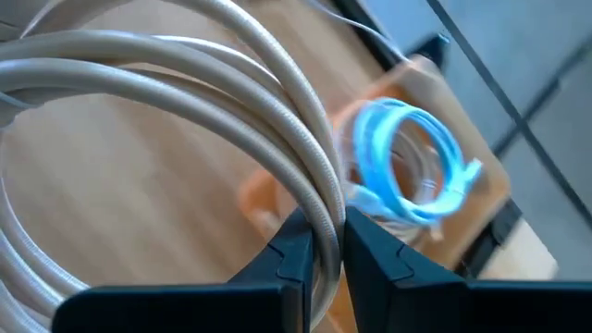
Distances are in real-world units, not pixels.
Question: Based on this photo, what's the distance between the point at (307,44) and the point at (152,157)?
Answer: 0.216 metres

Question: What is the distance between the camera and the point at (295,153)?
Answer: 0.080 metres

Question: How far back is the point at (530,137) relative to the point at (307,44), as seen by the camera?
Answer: 1.368 metres

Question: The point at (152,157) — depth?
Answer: 0.283 metres

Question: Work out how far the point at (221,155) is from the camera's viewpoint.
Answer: 0.305 metres

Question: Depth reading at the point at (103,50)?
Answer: 0.069 metres

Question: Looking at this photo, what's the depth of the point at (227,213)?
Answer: 0.299 metres

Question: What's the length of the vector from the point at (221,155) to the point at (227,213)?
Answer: 0.058 metres

